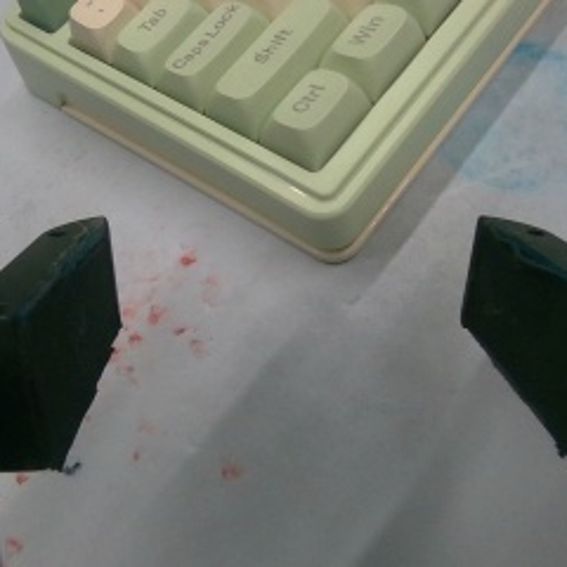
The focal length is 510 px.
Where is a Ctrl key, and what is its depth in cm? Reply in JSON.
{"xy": [322, 109], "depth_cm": 11.6}
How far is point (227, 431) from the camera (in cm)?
12.0
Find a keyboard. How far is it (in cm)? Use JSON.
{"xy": [291, 100], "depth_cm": 12.0}
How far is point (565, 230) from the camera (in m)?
0.12
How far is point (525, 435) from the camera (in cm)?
10.4
